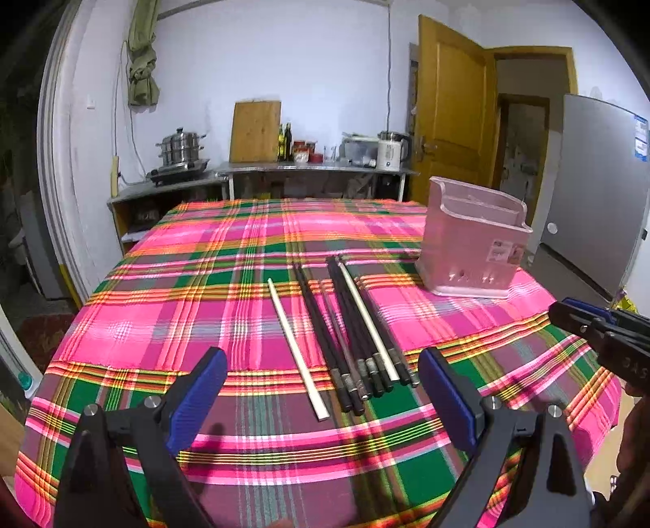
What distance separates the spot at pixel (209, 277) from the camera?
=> About 12.6 in.
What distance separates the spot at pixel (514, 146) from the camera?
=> About 94.9 in.
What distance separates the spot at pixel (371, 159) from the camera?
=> About 57.5 in.
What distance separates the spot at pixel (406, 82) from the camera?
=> About 55.6 in.
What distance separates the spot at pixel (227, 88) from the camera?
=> About 47.8 in.
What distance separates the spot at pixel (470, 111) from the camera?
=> About 50.6 in.
